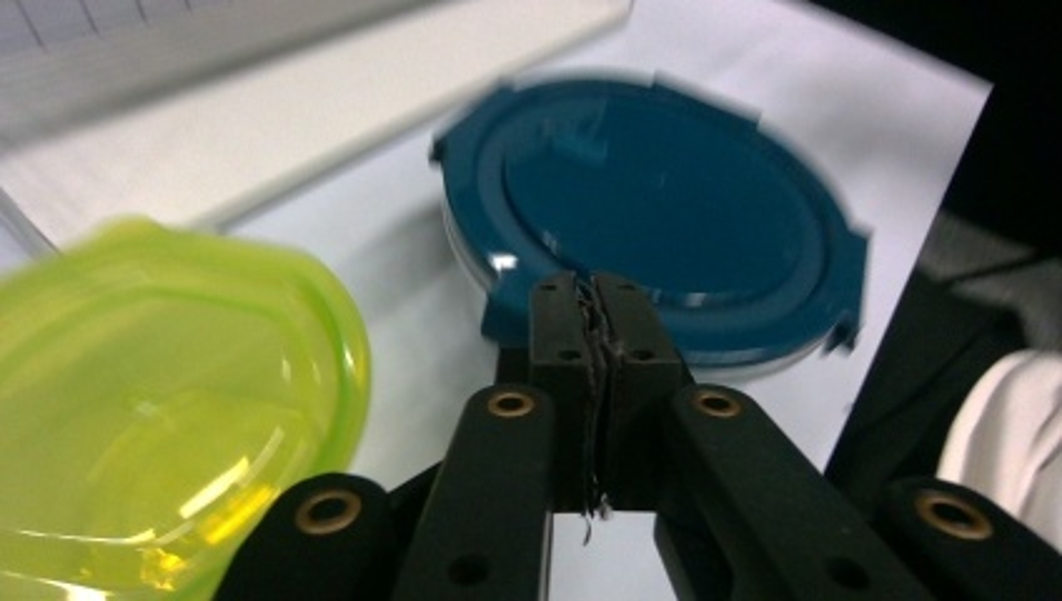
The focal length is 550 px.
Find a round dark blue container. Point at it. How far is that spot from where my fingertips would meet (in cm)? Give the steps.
Where the fingertips would meet: pixel (577, 337), depth ≈ 11.4 cm
Round dark blue container: pixel (665, 231), depth ≈ 18.0 cm
Ahead = object depth - fingertip depth = 18.0 - 11.4 = 6.6 cm
Right of the fingertips ≈ 3.5 cm
Down from the fingertips ≈ -3.0 cm
Straight-line distance = sqrt(ahead^2 + right^2 + down^2) = sqrt(6.6^2 + 3.5^2 + (-3.0)^2) = 8.1 cm
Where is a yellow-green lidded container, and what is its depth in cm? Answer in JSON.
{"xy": [151, 401], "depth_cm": 13.2}
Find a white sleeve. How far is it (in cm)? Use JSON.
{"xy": [1003, 439], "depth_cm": 26.5}
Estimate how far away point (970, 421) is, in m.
0.27
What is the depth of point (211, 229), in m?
0.23
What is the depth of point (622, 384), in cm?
7.9
